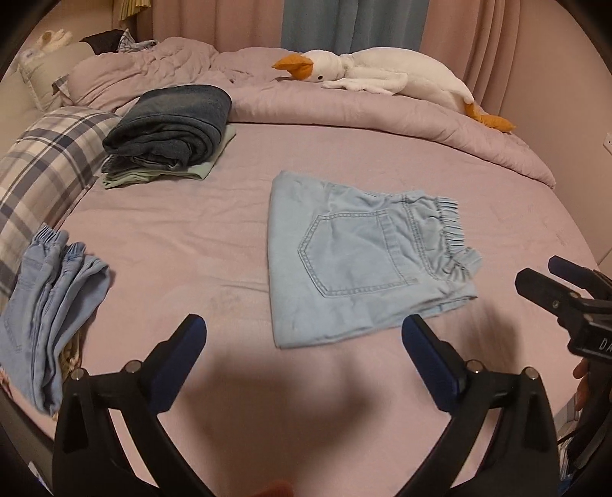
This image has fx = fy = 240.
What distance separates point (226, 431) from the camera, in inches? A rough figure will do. I'd estimate 6 in.
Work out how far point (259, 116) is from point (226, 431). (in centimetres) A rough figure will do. Somewhere around 54 cm.
